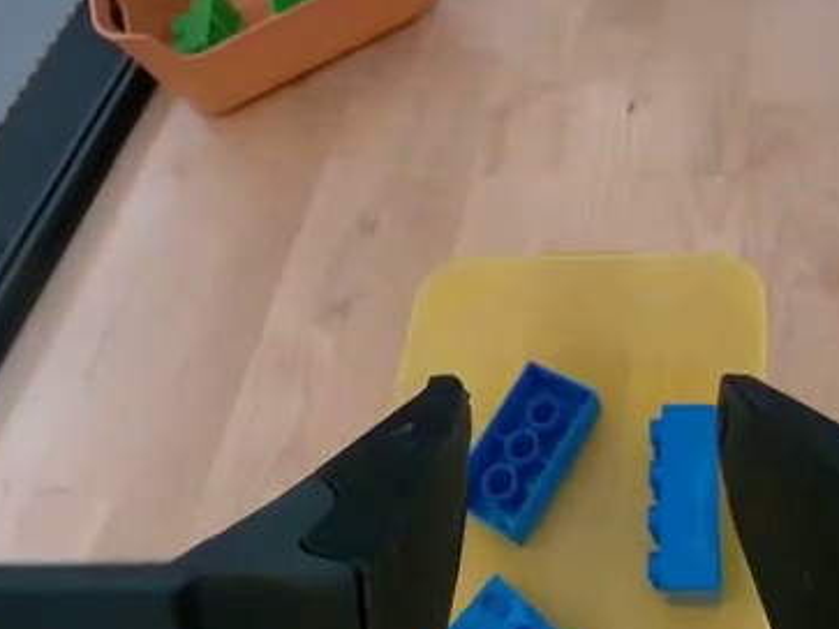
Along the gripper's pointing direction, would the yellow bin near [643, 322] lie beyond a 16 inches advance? No.
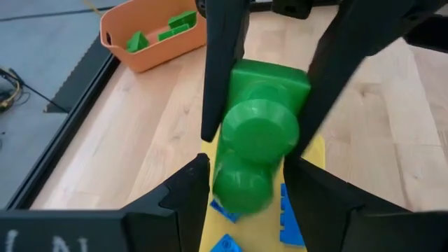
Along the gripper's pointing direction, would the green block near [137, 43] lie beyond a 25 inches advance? No.
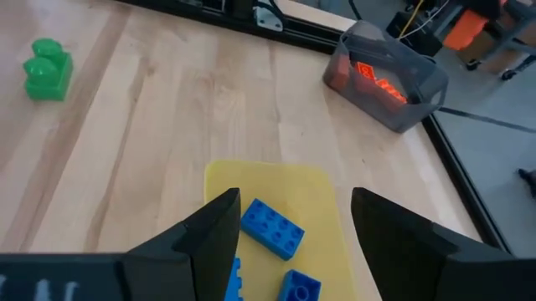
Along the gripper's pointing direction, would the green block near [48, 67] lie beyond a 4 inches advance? Yes.
